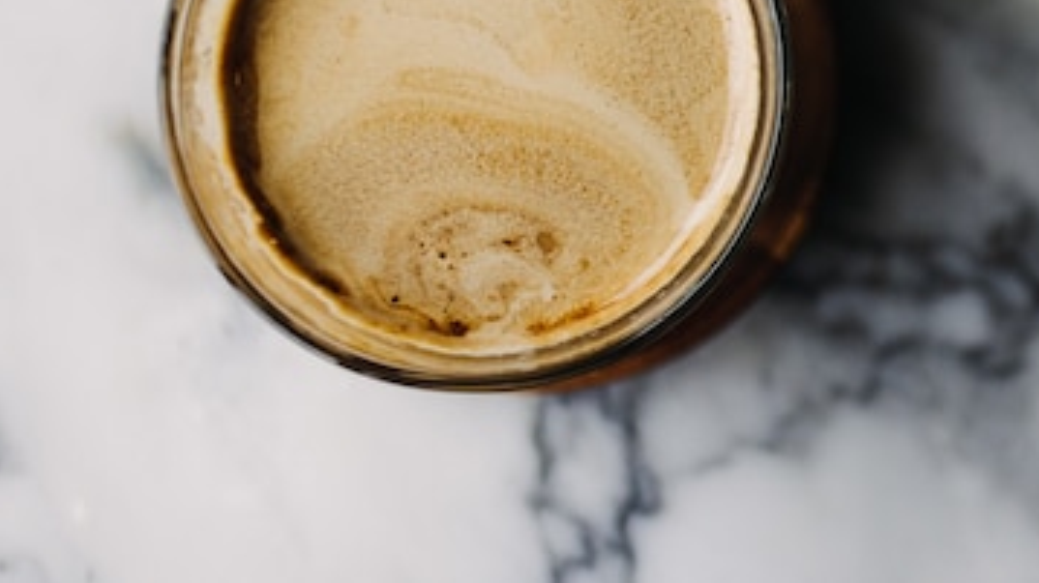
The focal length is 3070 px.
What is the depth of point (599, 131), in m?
0.400
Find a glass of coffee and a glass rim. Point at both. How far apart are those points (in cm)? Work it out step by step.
Glass of coffee: at (500, 79), depth ≈ 39.9 cm
Glass rim: at (680, 279), depth ≈ 38.5 cm
Difference in the image plane ≈ 3.5 cm
Depth difference = 39.9 - 38.5 = 1.4 cm
Straight-line distance = √(difference in the image plane² + depth difference²) = √(3.5² + 1.4²) = 3.8 cm
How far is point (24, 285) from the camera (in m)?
0.433
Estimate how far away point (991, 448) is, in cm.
42.1
